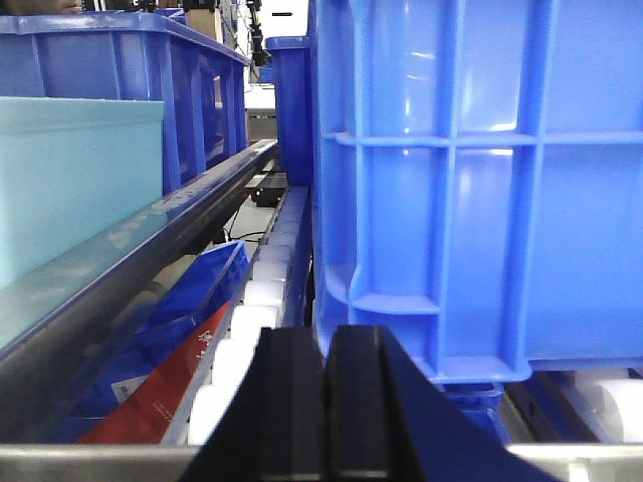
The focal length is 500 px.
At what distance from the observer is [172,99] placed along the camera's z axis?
0.47 m

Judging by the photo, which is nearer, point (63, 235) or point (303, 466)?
point (303, 466)

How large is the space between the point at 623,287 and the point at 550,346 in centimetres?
3.8

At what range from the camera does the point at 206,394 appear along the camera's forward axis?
0.741 feet

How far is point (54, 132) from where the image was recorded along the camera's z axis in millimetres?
277

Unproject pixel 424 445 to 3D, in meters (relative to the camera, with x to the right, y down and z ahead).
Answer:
(0.014, 0.030, 0.069)

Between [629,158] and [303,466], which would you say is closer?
[303,466]

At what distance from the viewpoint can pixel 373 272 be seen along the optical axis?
0.20 m

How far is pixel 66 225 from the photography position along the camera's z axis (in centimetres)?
29.7

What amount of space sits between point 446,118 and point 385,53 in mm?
32

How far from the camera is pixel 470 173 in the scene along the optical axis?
0.18 m

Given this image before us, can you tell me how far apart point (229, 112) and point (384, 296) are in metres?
0.58

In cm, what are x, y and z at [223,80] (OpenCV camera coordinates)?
(-13.1, -19.3, 67.0)

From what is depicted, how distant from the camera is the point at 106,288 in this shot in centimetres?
27.0

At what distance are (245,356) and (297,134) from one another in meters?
0.42

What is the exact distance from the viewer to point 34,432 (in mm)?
221

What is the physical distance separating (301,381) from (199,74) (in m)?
0.52

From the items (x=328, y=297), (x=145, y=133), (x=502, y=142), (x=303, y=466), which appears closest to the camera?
(x=303, y=466)

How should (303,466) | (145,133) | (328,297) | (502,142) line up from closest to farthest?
(303,466), (502,142), (328,297), (145,133)

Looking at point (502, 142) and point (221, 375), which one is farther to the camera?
point (221, 375)

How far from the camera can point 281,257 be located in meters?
0.39

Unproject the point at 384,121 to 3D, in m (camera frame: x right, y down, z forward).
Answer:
(0.023, -0.038, 0.182)

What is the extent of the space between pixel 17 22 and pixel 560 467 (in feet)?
1.56
